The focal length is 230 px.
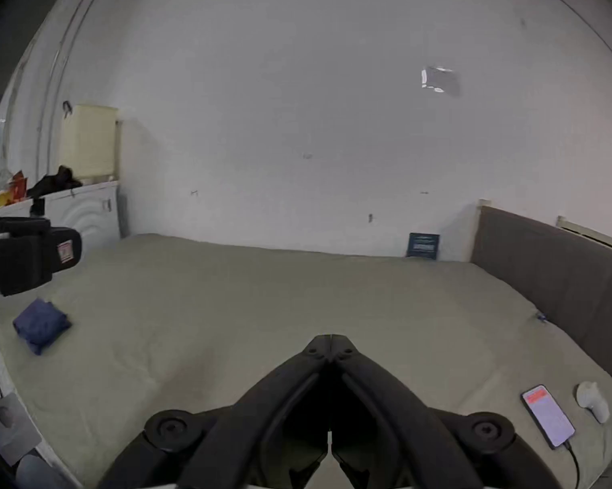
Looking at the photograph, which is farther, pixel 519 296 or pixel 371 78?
pixel 371 78

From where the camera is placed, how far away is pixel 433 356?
420 millimetres

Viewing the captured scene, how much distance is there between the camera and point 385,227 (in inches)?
43.57

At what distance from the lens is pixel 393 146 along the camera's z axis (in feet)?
3.239

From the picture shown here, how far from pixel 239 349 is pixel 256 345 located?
0.040 m

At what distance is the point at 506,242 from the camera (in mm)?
697

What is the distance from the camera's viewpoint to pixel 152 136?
3.704ft

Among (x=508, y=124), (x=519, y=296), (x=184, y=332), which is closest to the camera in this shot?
(x=184, y=332)

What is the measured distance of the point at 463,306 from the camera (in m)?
0.585

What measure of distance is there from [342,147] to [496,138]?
893 millimetres

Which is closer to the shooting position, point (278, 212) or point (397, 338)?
point (397, 338)

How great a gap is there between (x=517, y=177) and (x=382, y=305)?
118.2 cm

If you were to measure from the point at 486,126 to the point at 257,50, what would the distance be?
132.1 cm

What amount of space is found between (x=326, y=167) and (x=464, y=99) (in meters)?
0.855

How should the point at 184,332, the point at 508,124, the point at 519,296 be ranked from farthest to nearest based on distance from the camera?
the point at 508,124 > the point at 519,296 > the point at 184,332

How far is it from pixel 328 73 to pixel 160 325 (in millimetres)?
1233

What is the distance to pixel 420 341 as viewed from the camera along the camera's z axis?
47.5cm

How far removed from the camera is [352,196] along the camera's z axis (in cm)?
108.6

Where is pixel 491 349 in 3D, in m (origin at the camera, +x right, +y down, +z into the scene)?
(0.441, 0.266, 0.390)

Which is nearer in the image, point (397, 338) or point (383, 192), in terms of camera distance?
point (397, 338)

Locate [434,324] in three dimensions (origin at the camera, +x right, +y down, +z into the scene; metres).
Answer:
(0.343, 0.222, 0.529)

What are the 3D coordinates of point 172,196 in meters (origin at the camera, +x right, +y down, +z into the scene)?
(-0.810, -0.278, 1.216)

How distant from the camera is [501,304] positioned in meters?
0.545
